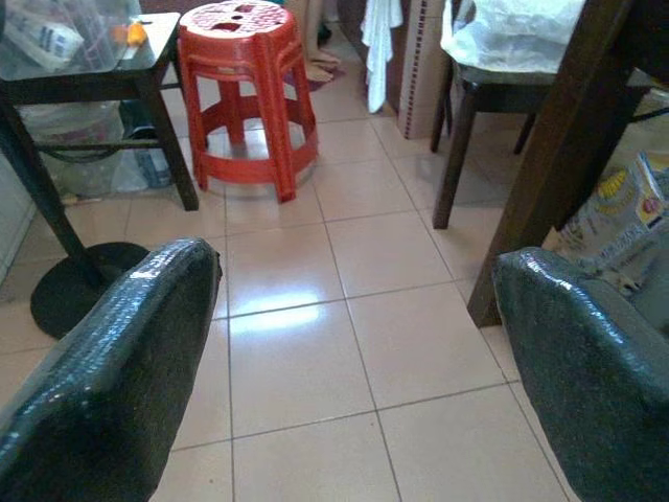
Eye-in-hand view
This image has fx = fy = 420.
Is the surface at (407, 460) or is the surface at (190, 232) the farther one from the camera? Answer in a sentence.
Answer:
Of the surface at (407, 460) and the surface at (190, 232), the more remote from the camera is the surface at (190, 232).
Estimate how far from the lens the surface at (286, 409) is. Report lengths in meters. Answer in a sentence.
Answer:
The surface at (286, 409) has a depth from the camera of 0.816 metres.
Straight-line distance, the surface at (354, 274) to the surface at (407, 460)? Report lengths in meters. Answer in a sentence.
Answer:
The segment joining the surface at (354, 274) and the surface at (407, 460) has a length of 0.428 metres.
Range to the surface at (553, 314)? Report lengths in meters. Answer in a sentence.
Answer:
From where the picture was taken, the surface at (553, 314) is about 0.076 metres away.
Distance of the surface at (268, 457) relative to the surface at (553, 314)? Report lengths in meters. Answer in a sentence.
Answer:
The direct distance between the surface at (553, 314) and the surface at (268, 457) works out to 0.788 metres.
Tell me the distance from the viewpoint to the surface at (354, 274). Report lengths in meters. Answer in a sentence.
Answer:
From the lens, the surface at (354, 274) is about 1.031 metres away.
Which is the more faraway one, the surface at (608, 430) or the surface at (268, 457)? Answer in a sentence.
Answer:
Seen from the camera, of the surface at (608, 430) and the surface at (268, 457) the further one is the surface at (268, 457).
